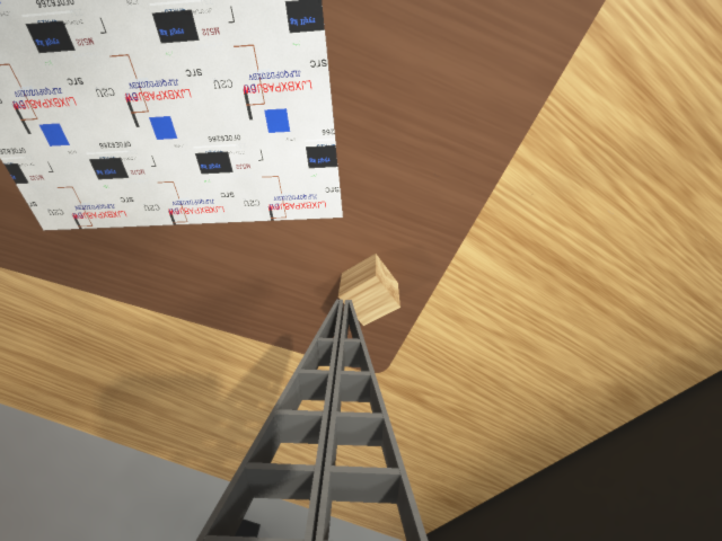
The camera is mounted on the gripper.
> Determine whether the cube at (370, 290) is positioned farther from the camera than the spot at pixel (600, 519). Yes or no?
no
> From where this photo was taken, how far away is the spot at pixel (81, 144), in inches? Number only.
8.0
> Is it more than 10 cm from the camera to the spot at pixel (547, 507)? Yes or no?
yes
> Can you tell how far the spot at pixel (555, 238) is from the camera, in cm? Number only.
22.4
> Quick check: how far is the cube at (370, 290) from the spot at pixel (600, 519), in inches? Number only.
12.3
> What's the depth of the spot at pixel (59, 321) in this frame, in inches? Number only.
11.0
